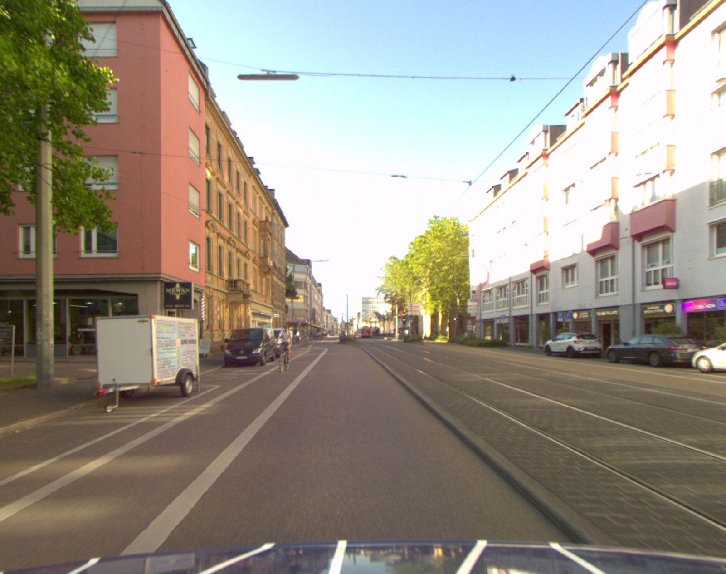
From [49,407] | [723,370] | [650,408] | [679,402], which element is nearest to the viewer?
[49,407]

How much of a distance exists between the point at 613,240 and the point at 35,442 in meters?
28.5

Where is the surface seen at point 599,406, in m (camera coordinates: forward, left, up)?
(10.59, -5.98, -3.08)

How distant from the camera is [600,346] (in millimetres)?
27513

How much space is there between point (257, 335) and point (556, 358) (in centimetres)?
1921

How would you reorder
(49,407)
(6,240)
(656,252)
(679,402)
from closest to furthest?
(49,407), (679,402), (6,240), (656,252)

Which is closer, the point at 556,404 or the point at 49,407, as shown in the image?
the point at 49,407

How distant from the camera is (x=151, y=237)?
59.2ft

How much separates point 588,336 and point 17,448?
36.1 meters

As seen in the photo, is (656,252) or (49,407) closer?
(49,407)

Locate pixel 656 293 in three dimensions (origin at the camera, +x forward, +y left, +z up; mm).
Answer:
(23071, -15592, -460)

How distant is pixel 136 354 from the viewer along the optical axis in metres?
8.79

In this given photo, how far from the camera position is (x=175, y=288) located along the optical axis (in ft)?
59.9

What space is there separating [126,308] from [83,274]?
5.38m

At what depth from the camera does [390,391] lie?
13.4 metres

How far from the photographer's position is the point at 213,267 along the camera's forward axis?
2609cm

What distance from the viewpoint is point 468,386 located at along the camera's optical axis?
14435 millimetres

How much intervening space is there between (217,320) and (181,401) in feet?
56.1

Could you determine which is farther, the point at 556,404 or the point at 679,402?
the point at 679,402

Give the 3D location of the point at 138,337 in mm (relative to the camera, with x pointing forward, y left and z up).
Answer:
(8842, 5009, -1131)

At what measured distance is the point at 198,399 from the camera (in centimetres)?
1053

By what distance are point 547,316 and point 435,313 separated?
28.7 meters

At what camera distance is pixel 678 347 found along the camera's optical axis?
67.4ft
